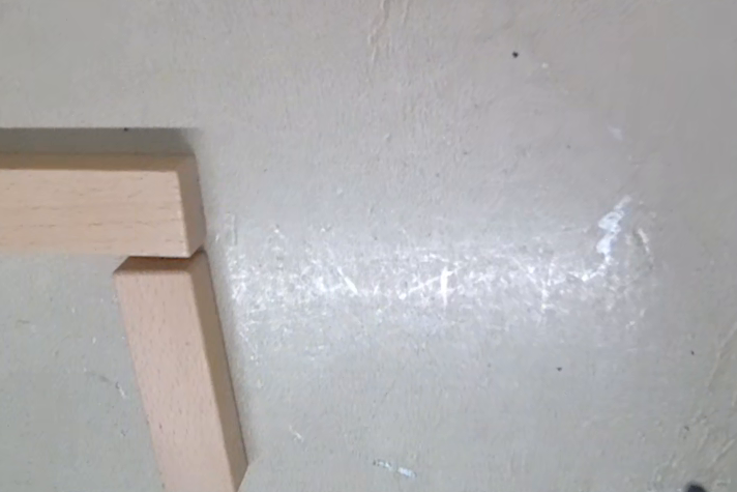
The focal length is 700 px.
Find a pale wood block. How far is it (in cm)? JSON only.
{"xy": [168, 310], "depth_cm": 24.1}
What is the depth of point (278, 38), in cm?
21.8
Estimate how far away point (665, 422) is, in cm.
24.0
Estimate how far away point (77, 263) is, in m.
0.26
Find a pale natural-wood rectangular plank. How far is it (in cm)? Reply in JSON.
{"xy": [23, 202], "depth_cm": 23.6}
